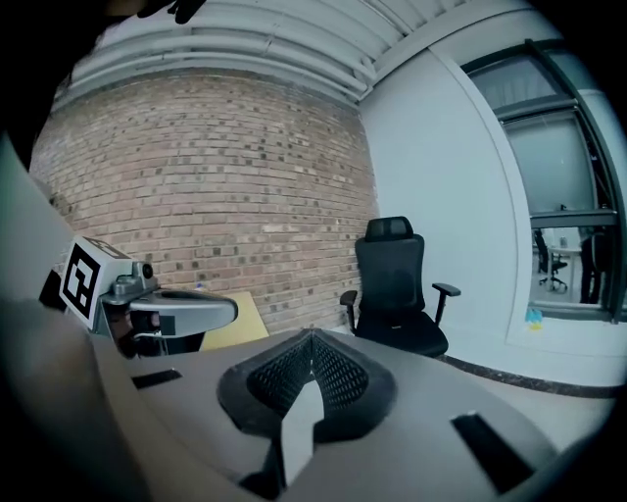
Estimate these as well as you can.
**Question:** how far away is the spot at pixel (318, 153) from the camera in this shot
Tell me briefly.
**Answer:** The spot at pixel (318, 153) sits about 39.4 in away.

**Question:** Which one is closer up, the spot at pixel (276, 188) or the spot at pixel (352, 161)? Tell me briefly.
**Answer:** The spot at pixel (276, 188) is nearer.

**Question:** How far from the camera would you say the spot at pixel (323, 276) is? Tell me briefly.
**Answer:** 40.1 in or so.

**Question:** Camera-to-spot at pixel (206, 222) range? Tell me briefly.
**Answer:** About 26.4 in from the camera.

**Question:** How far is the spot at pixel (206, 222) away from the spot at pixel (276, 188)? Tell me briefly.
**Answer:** That's roughly 17.9 in.

